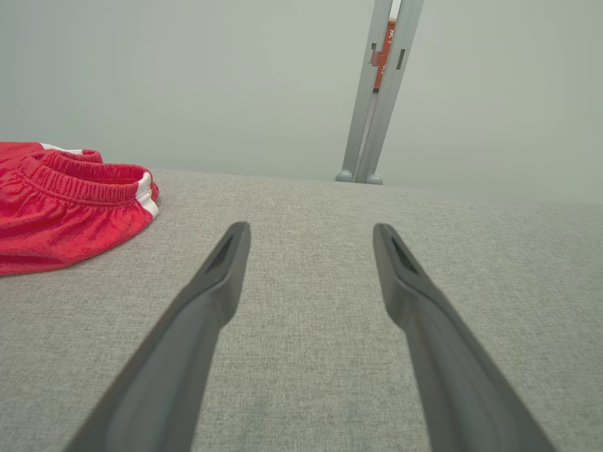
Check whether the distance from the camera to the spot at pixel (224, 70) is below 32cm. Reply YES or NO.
NO
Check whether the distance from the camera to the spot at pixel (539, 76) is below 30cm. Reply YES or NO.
NO
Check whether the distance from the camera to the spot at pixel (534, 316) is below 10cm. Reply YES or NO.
NO
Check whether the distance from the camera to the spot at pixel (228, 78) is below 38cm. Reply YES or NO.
NO
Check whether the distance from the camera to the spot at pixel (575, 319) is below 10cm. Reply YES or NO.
NO
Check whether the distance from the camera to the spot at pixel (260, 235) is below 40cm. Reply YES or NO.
YES
